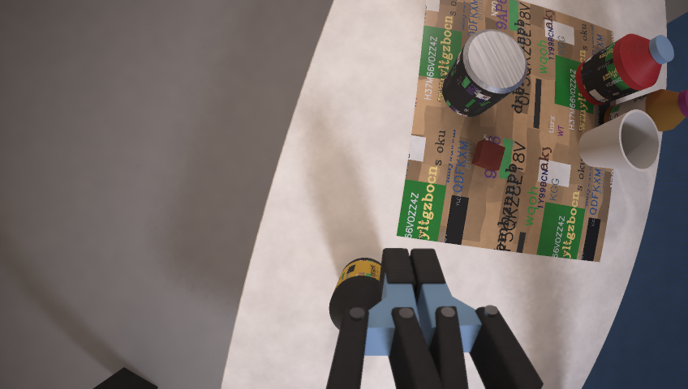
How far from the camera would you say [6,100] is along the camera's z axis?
119.6 centimetres

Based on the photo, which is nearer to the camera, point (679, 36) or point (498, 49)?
point (498, 49)

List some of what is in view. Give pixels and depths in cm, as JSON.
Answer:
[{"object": "block", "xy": [488, 155], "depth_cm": 38.3}, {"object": "can", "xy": [484, 73], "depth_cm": 29.1}, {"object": "cup", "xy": [634, 142], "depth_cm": 33.0}, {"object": "bottle", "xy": [356, 288], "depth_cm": 31.5}]

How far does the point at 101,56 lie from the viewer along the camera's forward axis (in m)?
1.121

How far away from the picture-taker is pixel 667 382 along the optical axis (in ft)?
1.241

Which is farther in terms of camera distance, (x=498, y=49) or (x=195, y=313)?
(x=195, y=313)

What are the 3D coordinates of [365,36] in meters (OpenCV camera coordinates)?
(0.028, -0.203, 0.422)

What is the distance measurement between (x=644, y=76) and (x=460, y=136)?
0.243 m

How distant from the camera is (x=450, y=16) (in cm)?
41.0

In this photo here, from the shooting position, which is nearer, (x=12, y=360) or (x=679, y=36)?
(x=679, y=36)

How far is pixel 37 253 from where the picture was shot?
117.9cm

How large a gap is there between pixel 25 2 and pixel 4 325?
6.025ft

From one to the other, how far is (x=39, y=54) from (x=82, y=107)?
20.88 inches

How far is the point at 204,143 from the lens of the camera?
107.9cm

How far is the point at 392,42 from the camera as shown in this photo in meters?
0.419

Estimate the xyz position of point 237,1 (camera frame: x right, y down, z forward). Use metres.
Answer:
(-0.371, -0.674, 1.061)

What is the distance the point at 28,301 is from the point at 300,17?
1817 mm

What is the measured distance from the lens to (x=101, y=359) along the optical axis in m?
1.154
